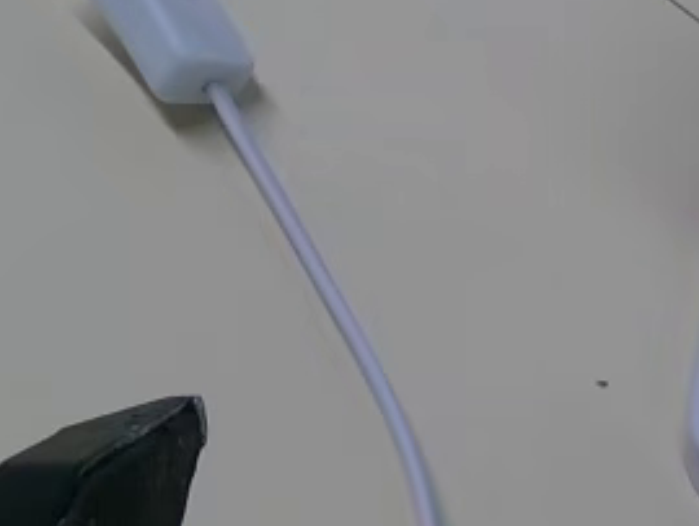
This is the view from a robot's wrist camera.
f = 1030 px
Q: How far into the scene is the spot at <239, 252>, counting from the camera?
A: Close to 21.6 cm.
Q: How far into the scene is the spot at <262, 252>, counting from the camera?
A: Close to 21.7 cm.
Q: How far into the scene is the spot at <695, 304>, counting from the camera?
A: Close to 21.5 cm.
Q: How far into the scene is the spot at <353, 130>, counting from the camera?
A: Close to 24.5 cm.
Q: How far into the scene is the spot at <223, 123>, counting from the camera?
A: Close to 24.1 cm.
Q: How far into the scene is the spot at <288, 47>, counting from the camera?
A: Close to 26.5 cm.
